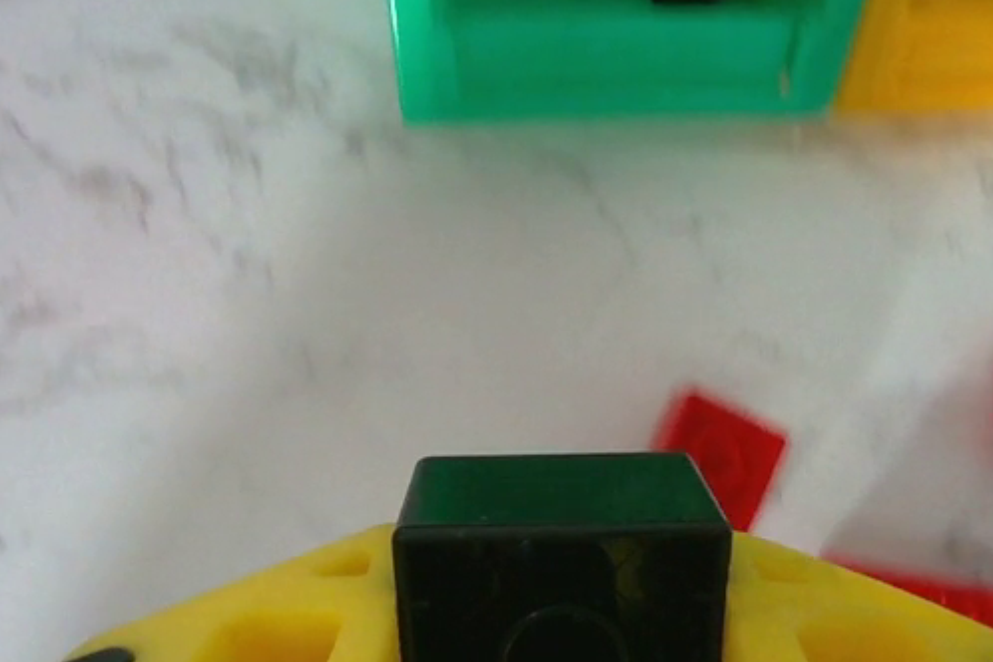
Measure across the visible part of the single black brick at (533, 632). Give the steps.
True span: about 3.0 cm
Opposite edges: (399, 632), (722, 632)
Span in the image = 722 - 399 = 323 px
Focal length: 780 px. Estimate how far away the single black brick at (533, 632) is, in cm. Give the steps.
Depth = focal length * true span / span in the image = 780 * 3.0 / 323 = 7.2 cm
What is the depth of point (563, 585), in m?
0.073
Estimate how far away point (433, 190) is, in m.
0.237
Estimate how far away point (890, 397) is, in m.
0.245
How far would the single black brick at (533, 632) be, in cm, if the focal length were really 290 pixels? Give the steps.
Depth = focal length * true span / span in the image = 290 * 3.0 / 323 = 2.7 cm
